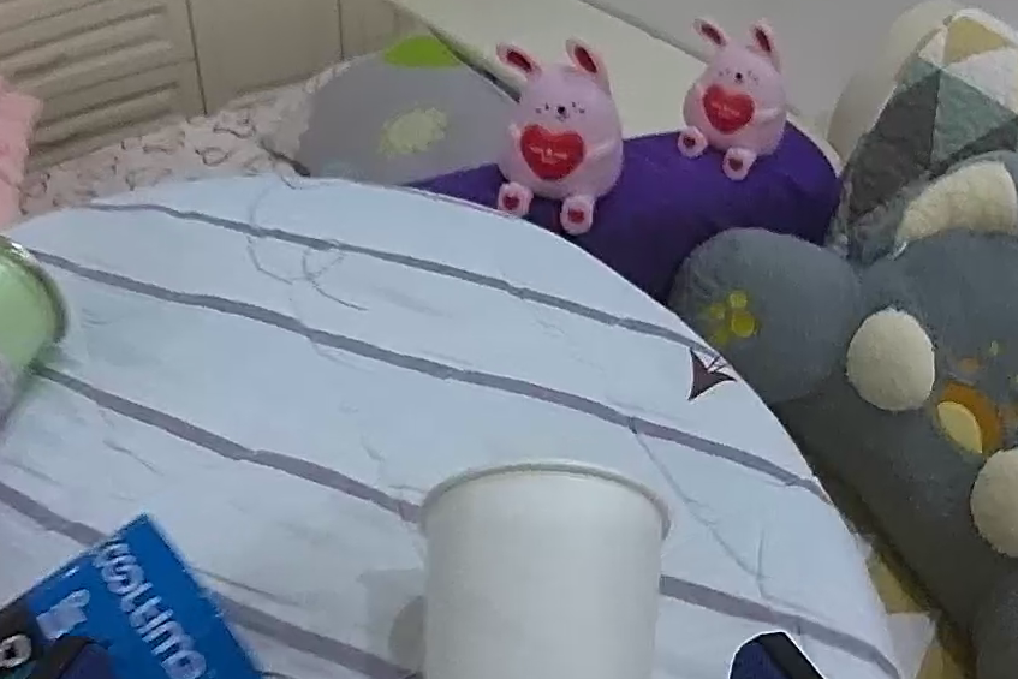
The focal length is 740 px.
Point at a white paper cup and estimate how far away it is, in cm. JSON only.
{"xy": [539, 645], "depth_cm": 16.3}
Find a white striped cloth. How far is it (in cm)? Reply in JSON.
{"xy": [314, 382], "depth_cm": 29.8}
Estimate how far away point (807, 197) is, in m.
0.70
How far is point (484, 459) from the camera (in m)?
0.27
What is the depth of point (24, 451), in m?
0.28
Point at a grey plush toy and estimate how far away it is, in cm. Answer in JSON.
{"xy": [975, 428], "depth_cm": 50.1}
